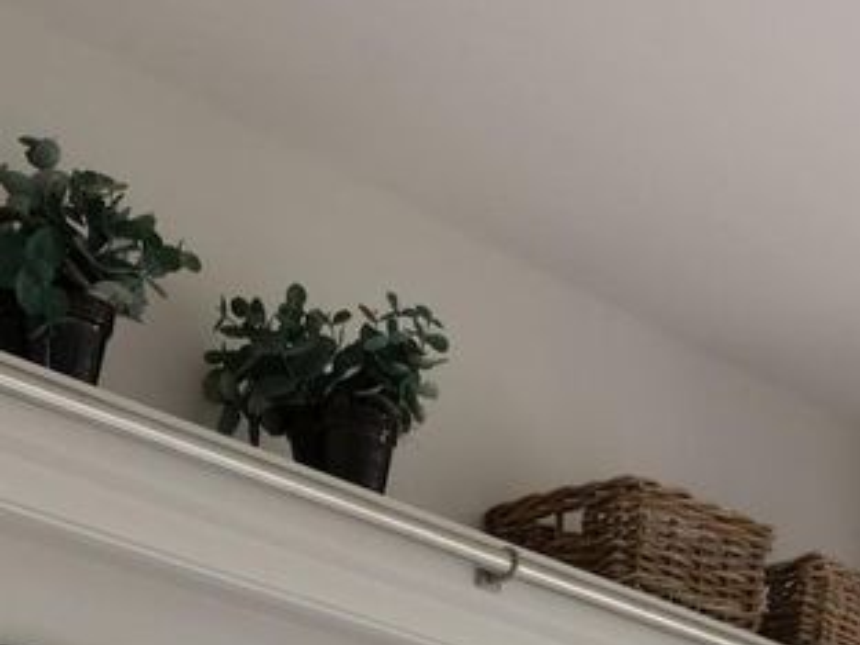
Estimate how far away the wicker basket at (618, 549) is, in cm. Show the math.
Opposite edges: (490, 507), (766, 608)
True span ~ 33.6 cm
Span in pixels = sqrt((766 - 490)**2 + (608 - 507)**2) = 294 px
Focal length ~ 2620 px
Distance from the camera = focal length * true span / span in pixels = 2620 * 33.6 / 294 = 299.4 cm
